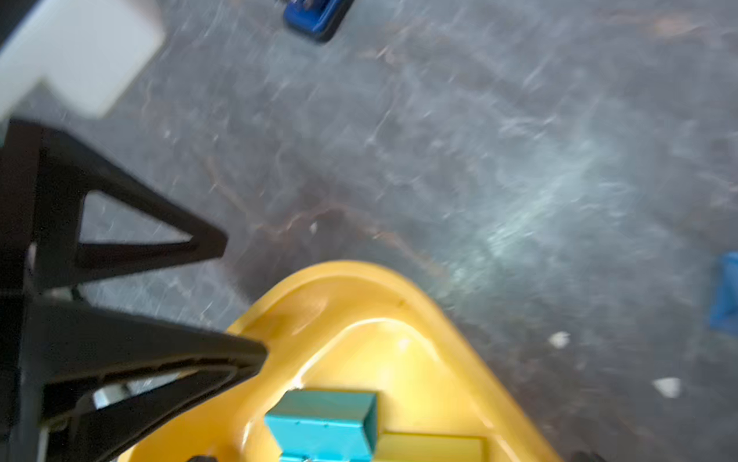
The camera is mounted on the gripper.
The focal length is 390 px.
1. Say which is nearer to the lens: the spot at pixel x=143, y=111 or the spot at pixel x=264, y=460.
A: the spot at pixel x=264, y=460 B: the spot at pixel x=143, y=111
A
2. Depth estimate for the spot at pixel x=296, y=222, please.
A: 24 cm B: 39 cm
A
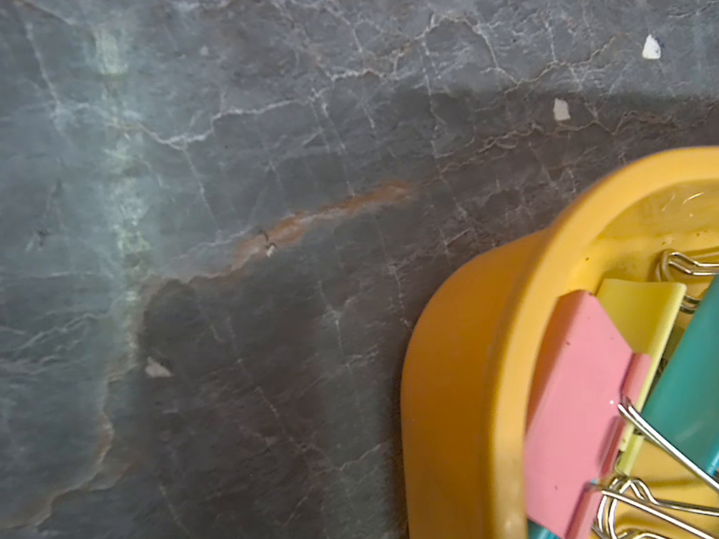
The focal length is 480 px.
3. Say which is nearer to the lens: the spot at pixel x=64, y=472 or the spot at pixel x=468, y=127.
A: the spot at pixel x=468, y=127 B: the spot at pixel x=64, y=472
B
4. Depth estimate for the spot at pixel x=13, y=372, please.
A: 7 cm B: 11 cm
B
